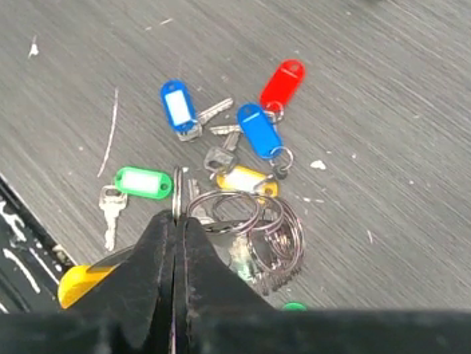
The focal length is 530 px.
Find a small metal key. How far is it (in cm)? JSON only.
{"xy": [114, 201], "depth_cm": 42.9}
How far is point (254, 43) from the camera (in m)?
0.440
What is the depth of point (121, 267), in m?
0.102
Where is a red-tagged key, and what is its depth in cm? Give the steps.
Position in the image: (287, 78)
Opposite edges: (266, 110), (297, 62)
Size in the image = √((297 - 266)² + (110 - 62)²) = 57 px
Actual size ≈ 4.8 cm
Depth = focal length · actual size / size in the image = 530 · 4.8 / 57 = 44.6 cm
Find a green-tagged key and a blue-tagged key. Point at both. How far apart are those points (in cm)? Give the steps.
Green-tagged key: at (138, 181), depth ≈ 42.4 cm
Blue-tagged key: at (262, 137), depth ≈ 41.0 cm
Offset in the image plane ≈ 10.4 cm
Depth offset = 42.4 - 41.0 = 1.4 cm
Distance = √(offset in the image plane² + depth offset²) = √(10.4² + 1.4²) = 10.5 cm
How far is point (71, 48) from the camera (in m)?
0.479
